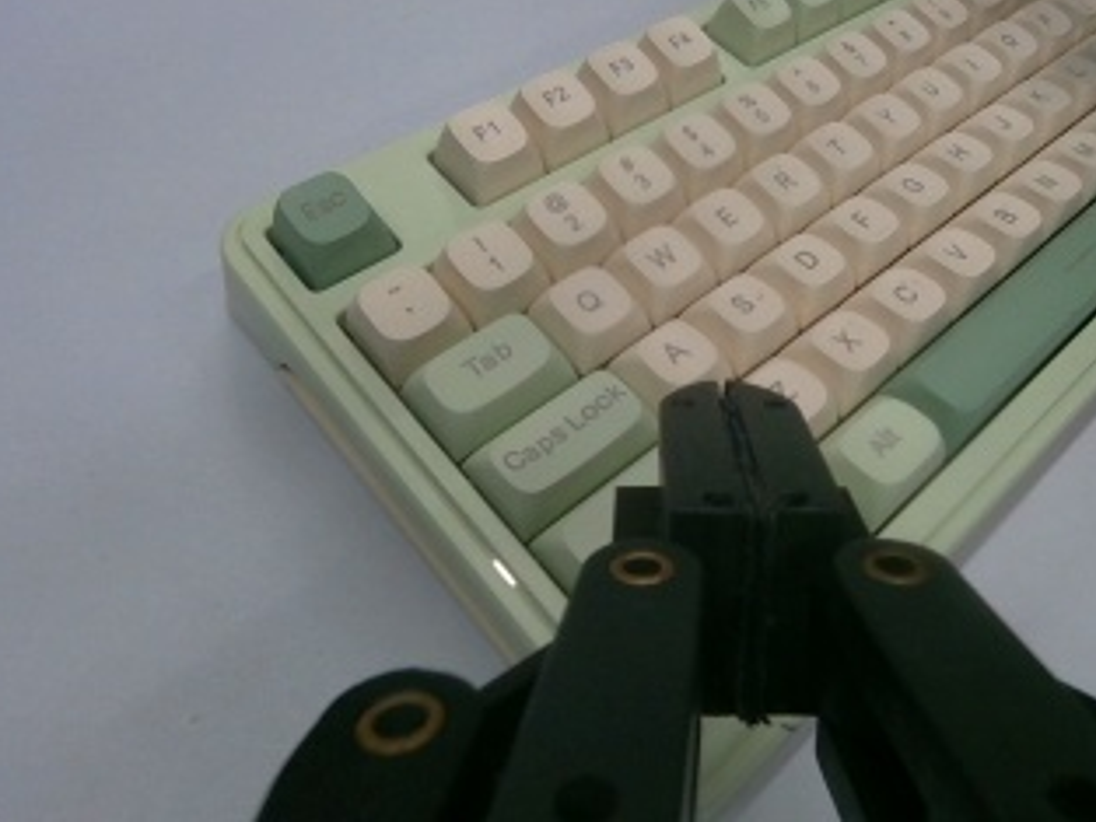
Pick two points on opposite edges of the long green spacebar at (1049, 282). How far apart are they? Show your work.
Real size ≈ 1.7 cm
Edges: (1026, 259), (1083, 316)
Apparent size = sqrt((1083 - 1026)^2 + (316 - 259)^2) = 81 px
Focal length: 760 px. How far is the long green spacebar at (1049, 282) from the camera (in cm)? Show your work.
Distance from the camera = focal length * real size / apparent size = 760 * 1.7 / 81 = 16.0 cm
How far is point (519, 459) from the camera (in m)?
0.127
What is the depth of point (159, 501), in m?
0.150
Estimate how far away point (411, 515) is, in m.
0.137
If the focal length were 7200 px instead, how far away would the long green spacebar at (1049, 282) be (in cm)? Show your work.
Distance from the camera = focal length * real size / apparent size = 7200 * 1.7 / 81 = 151.1 cm
